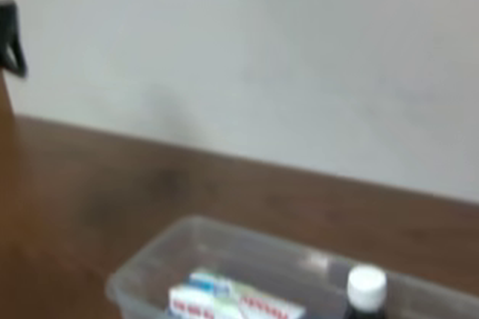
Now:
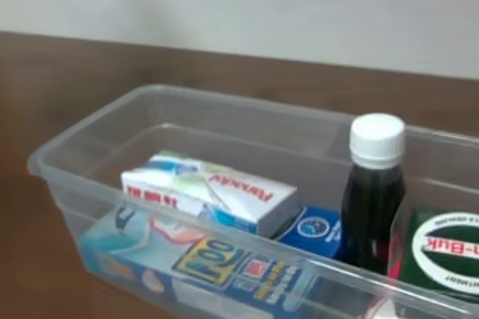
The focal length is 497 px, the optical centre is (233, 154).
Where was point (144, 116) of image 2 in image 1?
[185, 241]
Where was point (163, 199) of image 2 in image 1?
[203, 313]
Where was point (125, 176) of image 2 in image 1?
[173, 293]
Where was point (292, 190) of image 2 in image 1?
[302, 310]
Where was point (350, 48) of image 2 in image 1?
[343, 163]
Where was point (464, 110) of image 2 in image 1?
[436, 228]
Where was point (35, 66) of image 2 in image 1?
[68, 158]
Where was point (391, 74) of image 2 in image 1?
[377, 187]
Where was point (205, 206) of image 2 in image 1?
out of view
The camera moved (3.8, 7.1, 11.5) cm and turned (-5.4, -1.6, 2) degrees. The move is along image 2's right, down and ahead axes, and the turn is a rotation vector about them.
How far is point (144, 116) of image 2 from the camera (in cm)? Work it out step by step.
Same point in image 1: (185, 241)
Lens distortion: small
Without the rotation = (185, 241) rotated by (5.4, 1.6, -2) degrees = (202, 195)
Parallax in y = 195 - 116 = 79 px
Pixels from centre = 195 - 154 = 41 px
Depth = (focal length * move down - pixels from centre * move ahead) / parallax = (497 * 7.1 - 41 * 11.5) / 79 = (3528.7 - 471.5) / 79 = 3057.2 / 79 = 38.7 cm
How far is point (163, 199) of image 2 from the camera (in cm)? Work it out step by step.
Same point in image 1: (203, 313)
Lens distortion: small
Without the rotation = (203, 313) rotated by (5.4, 1.6, -2) degrees = (222, 263)
Parallax in y = 263 - 199 = 64 px
Pixels from centre = 263 - 154 = 109 px
Depth = (focal length * move down - pixels from centre * move ahead) / parallax = (497 * 7.1 - 109 * 11.5) / 64 = (3528.7 - 1253.5) / 64 = 2275.2 / 64 = 35.5 cm
